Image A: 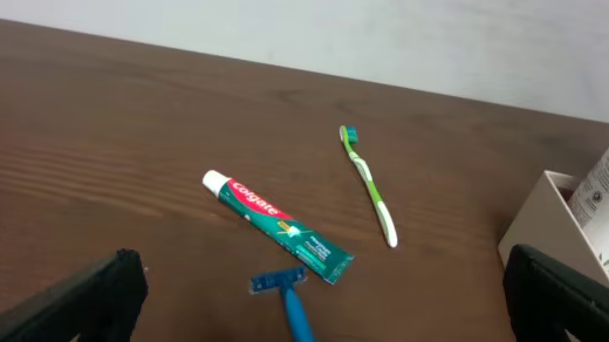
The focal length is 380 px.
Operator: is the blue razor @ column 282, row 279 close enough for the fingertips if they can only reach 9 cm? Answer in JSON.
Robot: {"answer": false}
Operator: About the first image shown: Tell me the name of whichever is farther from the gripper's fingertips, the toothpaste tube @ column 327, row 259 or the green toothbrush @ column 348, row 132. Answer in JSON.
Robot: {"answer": "green toothbrush"}
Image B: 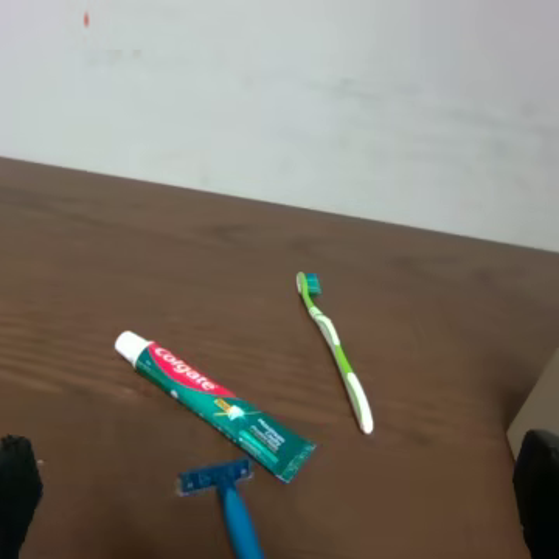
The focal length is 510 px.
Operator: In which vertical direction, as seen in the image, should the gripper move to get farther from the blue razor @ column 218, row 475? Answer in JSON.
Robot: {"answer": "up"}
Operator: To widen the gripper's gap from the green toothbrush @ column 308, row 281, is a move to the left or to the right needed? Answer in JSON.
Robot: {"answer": "left"}
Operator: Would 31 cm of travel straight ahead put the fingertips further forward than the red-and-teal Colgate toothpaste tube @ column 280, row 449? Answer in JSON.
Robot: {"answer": true}
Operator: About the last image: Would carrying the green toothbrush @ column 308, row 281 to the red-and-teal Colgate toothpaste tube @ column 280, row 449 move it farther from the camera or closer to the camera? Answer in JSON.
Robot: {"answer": "closer"}
